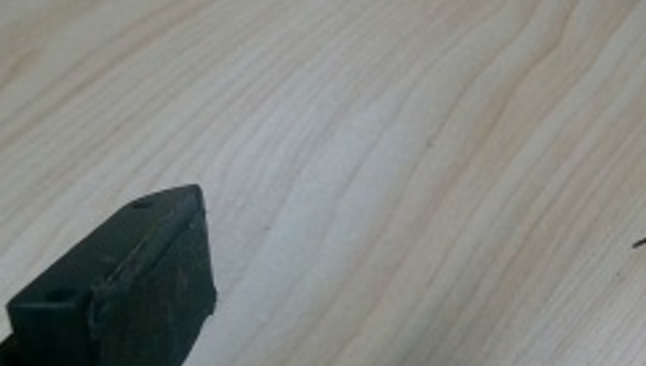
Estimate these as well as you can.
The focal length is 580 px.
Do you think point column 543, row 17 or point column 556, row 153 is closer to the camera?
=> I'd say point column 556, row 153.
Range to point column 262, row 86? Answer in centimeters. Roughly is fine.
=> Roughly 21 centimetres from the viewpoint.
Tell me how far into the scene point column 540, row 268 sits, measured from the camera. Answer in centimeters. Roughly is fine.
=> Approximately 17 centimetres.
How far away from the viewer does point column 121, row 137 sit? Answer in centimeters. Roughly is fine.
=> Point column 121, row 137 sits about 20 centimetres away.
